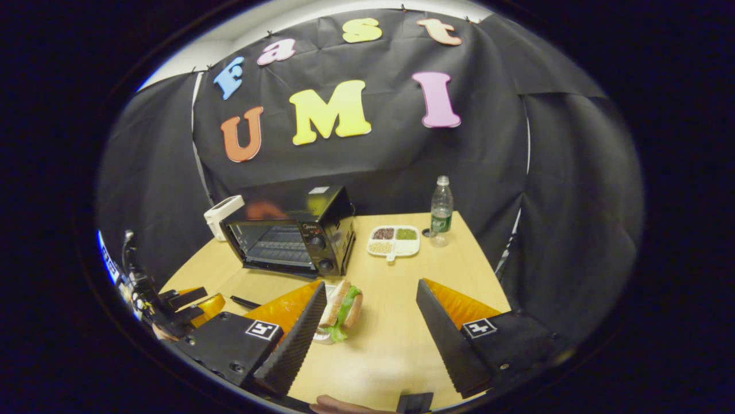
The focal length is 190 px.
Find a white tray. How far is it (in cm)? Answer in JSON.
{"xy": [399, 248], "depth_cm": 52.1}
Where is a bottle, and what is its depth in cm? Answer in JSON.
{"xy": [443, 200], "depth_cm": 46.7}
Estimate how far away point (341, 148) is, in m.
0.725
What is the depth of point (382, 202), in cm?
80.2
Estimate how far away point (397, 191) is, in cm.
77.3
